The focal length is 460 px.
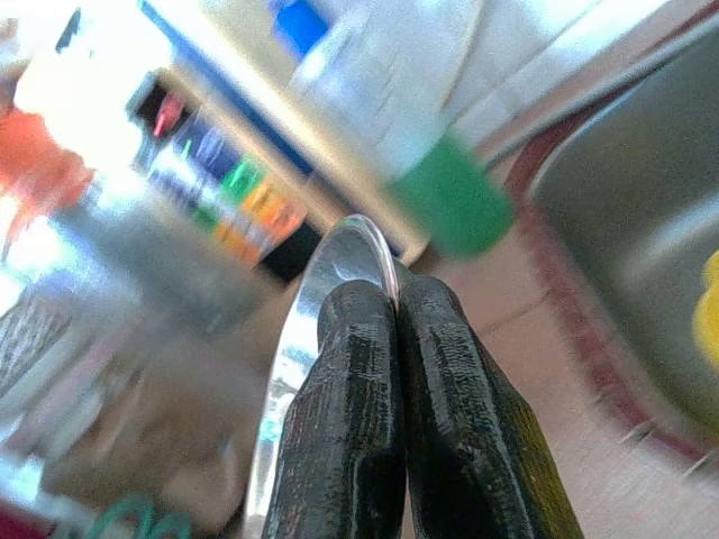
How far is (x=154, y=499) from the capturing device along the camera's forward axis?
265mm

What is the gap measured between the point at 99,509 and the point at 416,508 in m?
0.298

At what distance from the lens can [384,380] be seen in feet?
0.216

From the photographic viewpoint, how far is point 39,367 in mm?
255

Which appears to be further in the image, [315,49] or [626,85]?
[626,85]

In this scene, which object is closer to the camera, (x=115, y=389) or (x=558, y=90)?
(x=115, y=389)

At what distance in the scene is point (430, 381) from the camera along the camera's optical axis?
2.56 inches

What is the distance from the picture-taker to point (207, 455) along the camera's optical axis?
28.2 centimetres

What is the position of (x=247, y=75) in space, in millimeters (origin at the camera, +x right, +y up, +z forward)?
(-70, 120, 273)

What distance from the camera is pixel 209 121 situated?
0.289 meters

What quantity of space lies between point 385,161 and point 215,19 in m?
0.133

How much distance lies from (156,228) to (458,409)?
24.1 cm

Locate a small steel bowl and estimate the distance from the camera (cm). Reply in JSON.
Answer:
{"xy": [325, 271], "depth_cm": 18.1}

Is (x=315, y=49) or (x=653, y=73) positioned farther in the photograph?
(x=653, y=73)

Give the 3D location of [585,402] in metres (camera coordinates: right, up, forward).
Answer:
(0.090, -0.053, 0.181)

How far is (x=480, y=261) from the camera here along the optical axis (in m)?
0.310

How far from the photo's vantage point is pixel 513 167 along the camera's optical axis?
375 millimetres

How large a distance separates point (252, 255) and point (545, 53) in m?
0.324
